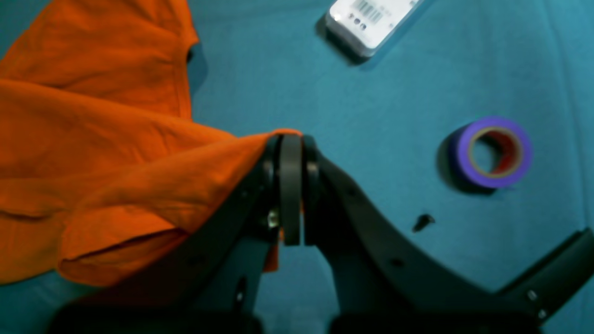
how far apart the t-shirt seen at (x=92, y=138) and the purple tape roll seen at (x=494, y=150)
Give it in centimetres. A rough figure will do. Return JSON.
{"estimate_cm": 31}
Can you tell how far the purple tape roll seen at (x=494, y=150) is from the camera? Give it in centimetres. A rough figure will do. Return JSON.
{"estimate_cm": 20}
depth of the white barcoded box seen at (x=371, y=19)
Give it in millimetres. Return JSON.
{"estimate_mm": 188}
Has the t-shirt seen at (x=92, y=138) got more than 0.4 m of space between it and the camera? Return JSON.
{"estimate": false}
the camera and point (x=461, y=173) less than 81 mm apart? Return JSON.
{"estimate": false}
